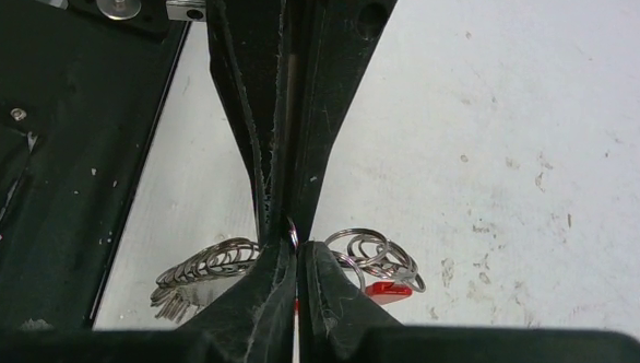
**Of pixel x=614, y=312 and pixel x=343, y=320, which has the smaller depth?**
Pixel x=343, y=320

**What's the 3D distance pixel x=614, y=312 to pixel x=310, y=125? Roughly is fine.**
375 millimetres

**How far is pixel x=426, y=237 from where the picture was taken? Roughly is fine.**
357 millimetres

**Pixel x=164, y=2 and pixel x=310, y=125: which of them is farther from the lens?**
Pixel x=164, y=2

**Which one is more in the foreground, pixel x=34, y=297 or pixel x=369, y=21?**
Pixel x=369, y=21

